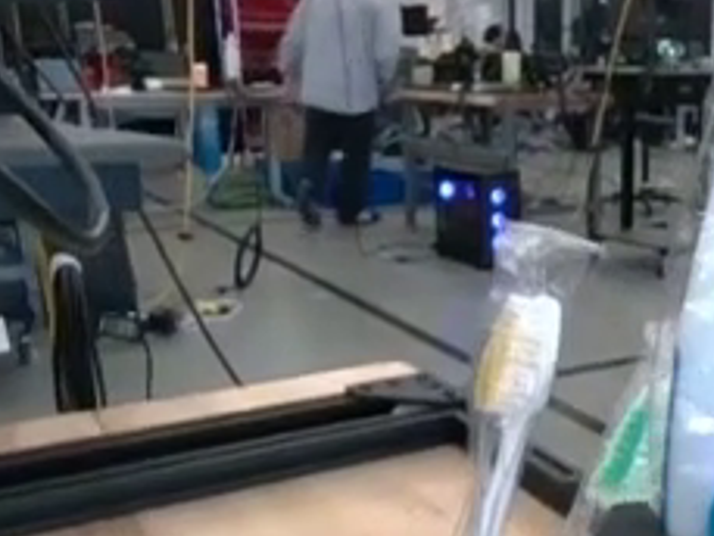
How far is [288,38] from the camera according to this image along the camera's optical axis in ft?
18.43

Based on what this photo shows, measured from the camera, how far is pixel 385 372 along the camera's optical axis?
0.79m

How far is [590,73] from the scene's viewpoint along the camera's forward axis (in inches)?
199.36

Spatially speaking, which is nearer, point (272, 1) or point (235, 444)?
point (235, 444)

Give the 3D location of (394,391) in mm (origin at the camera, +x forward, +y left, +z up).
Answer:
(676, -26, -81)

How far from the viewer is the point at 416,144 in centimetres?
544.8

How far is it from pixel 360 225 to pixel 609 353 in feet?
8.15

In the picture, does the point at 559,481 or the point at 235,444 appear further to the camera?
the point at 235,444

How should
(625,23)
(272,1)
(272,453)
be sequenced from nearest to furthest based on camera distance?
(272,453), (625,23), (272,1)

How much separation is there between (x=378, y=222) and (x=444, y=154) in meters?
0.81

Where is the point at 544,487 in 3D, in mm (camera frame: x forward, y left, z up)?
(542, -102, -120)

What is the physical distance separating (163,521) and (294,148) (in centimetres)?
537.8

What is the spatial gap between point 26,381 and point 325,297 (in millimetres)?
1504

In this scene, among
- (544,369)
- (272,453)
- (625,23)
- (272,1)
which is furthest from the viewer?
(272,1)

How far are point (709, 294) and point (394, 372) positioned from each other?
694 mm

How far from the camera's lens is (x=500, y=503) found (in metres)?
0.25

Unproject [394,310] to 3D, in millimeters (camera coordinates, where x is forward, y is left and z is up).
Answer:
(4374, -172, -180)

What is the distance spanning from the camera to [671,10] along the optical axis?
4.89 meters

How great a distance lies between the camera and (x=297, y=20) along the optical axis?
5.57 metres

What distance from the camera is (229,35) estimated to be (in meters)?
5.68

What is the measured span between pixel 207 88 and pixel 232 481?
5317mm

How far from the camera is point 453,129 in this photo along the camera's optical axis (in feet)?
18.39
